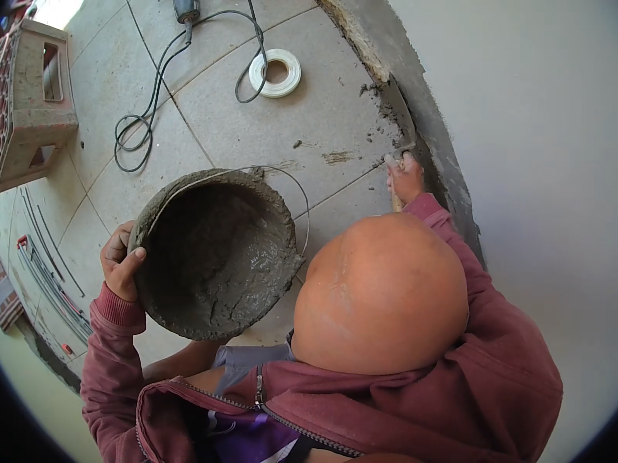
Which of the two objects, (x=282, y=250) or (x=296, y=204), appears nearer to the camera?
(x=282, y=250)

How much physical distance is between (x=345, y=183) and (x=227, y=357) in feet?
1.434

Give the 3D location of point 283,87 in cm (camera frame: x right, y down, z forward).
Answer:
(-5.4, -27.9, 39.9)

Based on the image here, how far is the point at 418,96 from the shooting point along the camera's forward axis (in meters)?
0.328

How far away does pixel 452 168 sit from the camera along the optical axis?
381 mm

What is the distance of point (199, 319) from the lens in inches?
14.53

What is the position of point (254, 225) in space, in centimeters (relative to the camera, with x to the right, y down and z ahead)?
(-10.1, -0.9, 43.2)

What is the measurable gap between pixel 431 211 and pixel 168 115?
0.579 meters

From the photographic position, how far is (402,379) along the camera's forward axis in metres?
0.150

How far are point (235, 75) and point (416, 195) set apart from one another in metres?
0.439

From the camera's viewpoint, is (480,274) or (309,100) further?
(309,100)

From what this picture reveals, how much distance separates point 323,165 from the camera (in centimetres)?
50.0

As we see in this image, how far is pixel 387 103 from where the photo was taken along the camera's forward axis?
0.454m

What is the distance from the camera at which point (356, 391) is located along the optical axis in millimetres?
148

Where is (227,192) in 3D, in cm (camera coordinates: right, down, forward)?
(-14.9, -6.6, 41.0)

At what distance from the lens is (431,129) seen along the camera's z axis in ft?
1.200

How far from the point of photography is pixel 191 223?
0.403m

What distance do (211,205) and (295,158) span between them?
0.202 m

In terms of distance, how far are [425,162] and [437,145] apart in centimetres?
9.8

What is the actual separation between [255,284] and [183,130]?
364 millimetres
